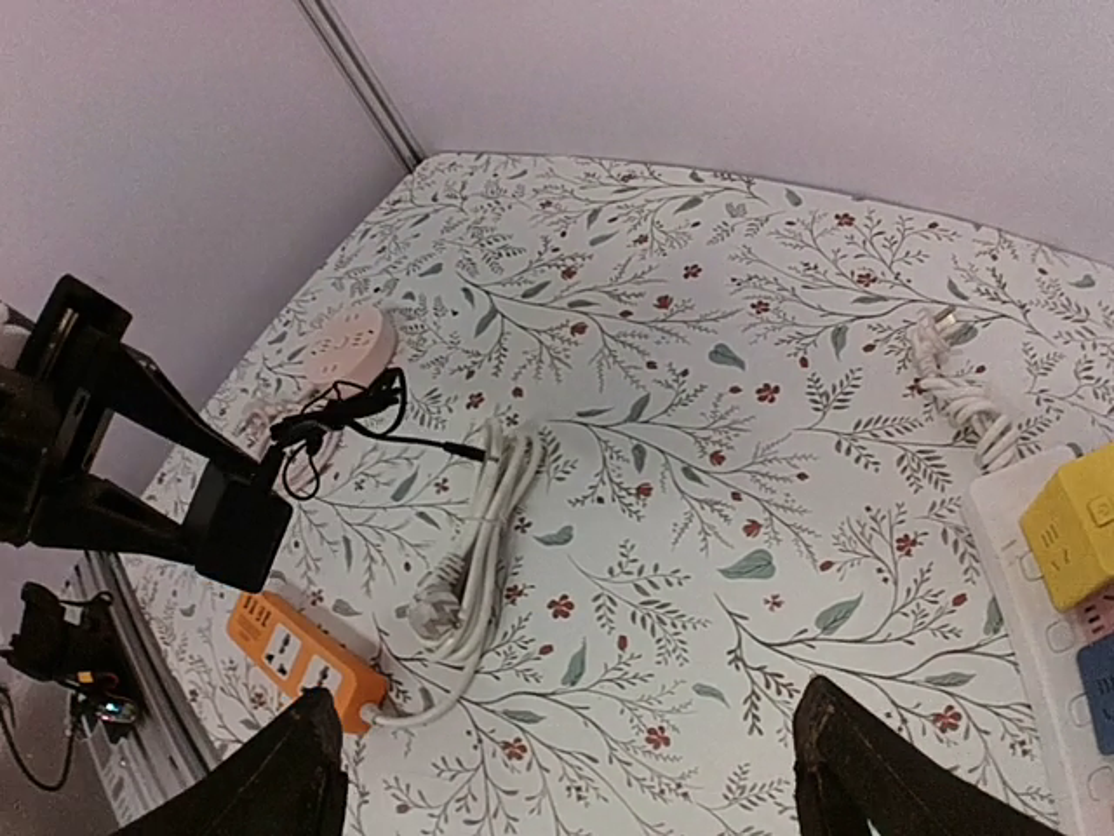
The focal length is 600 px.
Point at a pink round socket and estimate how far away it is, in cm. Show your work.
Position in the image: (354, 347)
Endpoints: (317, 384), (383, 317)
Size in the image = √((383 - 317)² + (384 - 317)²) = 94 px
True size ≈ 9.2 cm
Depth = focal length × true size / size in the image = 600 × 9.2 / 94 = 58.7 cm
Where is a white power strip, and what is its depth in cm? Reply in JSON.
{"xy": [1046, 640], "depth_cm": 21.7}
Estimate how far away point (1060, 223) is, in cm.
34.0
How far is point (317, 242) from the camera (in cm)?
77.7
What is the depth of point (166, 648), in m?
0.469
